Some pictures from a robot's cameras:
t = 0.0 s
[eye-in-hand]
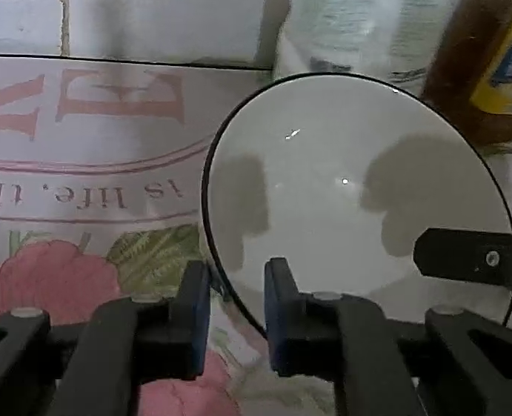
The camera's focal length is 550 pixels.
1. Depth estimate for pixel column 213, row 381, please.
Around 233 mm.
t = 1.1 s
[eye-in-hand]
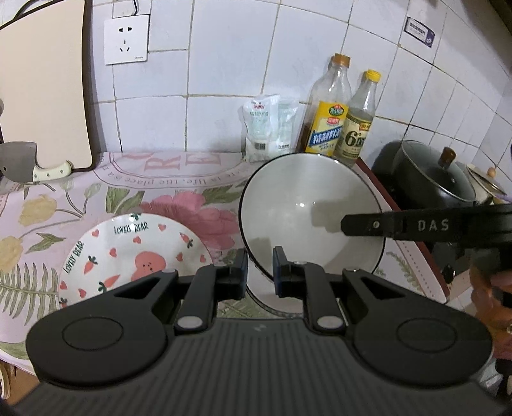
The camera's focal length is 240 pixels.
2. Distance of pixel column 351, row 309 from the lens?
That's 77 mm.
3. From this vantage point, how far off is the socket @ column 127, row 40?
It's about 308 mm away.
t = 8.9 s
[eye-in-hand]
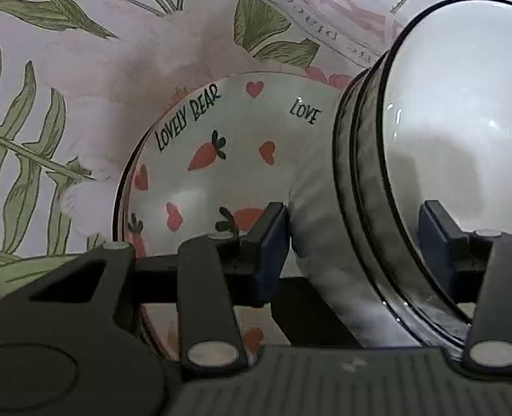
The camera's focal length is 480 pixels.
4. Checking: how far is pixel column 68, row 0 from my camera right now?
Estimated at 265 mm.
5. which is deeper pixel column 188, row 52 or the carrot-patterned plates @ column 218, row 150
I think pixel column 188, row 52.
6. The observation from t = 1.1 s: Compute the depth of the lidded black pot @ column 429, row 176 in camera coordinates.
Its depth is about 414 mm.
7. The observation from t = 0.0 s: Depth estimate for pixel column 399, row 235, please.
About 211 mm.
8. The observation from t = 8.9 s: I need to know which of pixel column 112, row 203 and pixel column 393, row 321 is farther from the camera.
pixel column 112, row 203
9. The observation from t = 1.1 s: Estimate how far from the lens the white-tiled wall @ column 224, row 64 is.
About 396 mm.
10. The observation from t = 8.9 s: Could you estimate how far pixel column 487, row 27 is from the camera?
I'd estimate 149 mm.
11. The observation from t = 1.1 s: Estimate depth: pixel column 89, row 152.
About 383 mm.
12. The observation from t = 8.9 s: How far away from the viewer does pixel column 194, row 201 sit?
The camera is 224 mm from pixel column 194, row 201.
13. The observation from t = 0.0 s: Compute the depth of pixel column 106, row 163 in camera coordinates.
It's 284 mm away.
